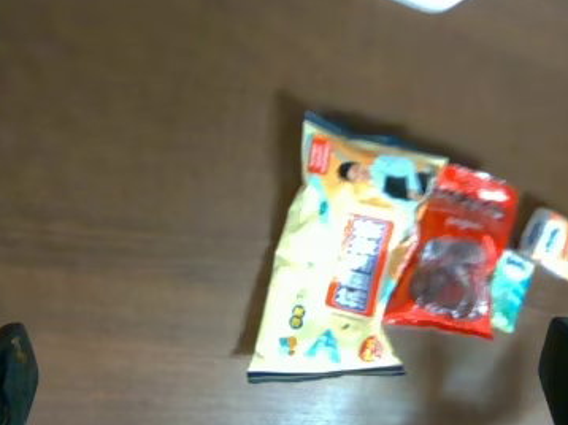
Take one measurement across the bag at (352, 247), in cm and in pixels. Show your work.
Physical size ~ 20.8 cm
Edges: (323, 377), (378, 137)
Apparent size = sqrt((378 - 323)**2 + (377 - 137)**2) = 246 px
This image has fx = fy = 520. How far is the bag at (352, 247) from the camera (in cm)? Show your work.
Depth = focal length * physical size / apparent size = 520 * 20.8 / 246 = 44.0 cm
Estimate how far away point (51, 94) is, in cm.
38.2
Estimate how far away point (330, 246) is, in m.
0.431
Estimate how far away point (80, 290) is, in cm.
39.2
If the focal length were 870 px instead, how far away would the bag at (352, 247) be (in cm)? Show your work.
Depth = focal length * physical size / apparent size = 870 * 20.8 / 246 = 73.6 cm
